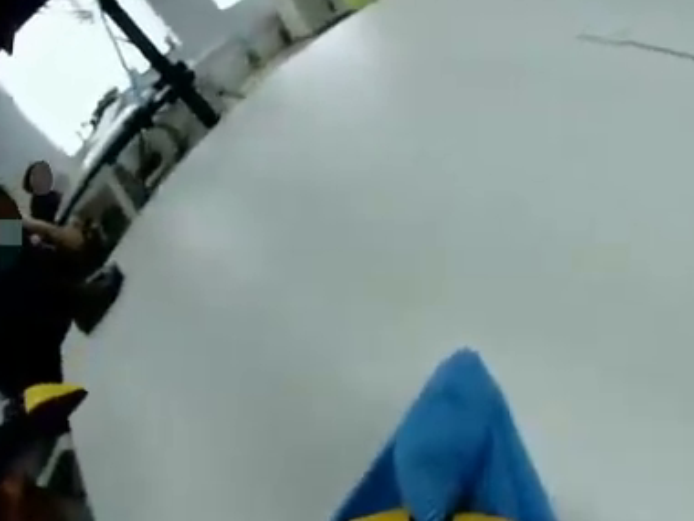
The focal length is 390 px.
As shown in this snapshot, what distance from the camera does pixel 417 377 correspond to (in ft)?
0.498

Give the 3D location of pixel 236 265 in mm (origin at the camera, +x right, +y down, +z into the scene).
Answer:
(-80, 2, 271)

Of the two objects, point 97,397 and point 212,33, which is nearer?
point 97,397

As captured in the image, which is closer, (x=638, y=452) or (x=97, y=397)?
(x=638, y=452)

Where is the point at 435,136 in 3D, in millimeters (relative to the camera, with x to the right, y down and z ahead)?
(56, -86, 248)

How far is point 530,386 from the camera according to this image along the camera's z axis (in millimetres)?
126

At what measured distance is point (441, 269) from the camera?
0.179 m

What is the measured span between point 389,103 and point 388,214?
0.140 metres

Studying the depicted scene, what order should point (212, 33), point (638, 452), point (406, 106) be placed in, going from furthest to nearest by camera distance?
point (212, 33) → point (406, 106) → point (638, 452)

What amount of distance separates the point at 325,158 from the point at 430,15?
0.317m

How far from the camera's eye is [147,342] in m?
0.289

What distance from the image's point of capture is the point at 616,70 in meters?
0.214

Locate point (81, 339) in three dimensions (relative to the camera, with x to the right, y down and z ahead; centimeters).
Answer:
(-34.8, 7.8, 40.5)

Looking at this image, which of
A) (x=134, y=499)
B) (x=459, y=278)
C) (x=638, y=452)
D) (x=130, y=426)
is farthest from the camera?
(x=130, y=426)

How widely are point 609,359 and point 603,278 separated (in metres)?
0.037

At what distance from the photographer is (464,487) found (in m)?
0.090

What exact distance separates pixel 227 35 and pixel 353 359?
13.900 ft

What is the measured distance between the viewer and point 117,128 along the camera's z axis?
61.4 cm

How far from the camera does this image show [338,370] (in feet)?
0.570

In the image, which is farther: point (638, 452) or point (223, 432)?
point (223, 432)

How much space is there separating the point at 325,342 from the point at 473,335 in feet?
0.242

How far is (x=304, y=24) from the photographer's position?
11.665 feet

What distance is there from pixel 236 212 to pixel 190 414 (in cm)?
17.1
